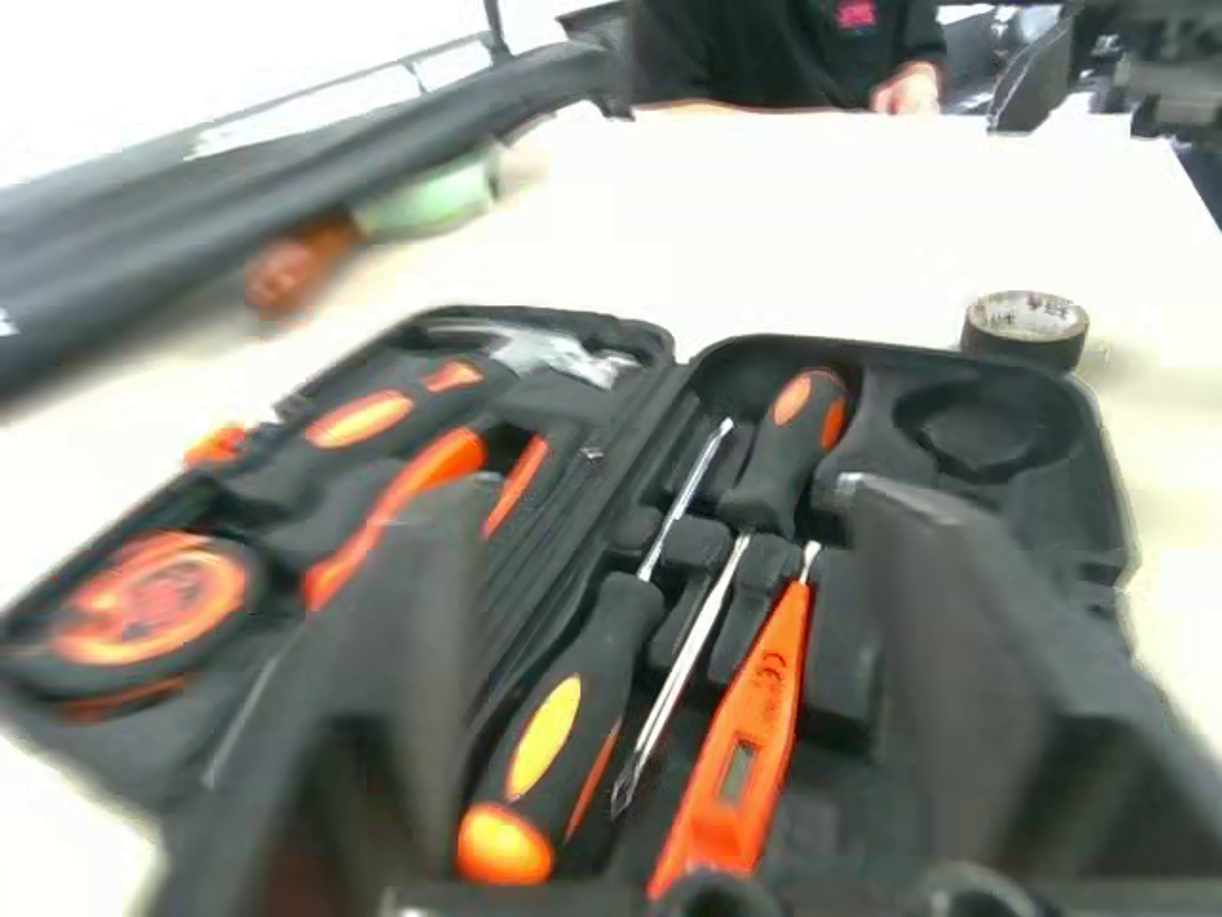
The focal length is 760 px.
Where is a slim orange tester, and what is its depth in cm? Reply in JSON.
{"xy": [745, 755], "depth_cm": 16.5}
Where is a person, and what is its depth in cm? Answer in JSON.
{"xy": [783, 39], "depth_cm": 89.0}
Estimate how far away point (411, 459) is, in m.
0.263
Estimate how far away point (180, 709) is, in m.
0.188
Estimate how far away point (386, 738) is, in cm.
7.6
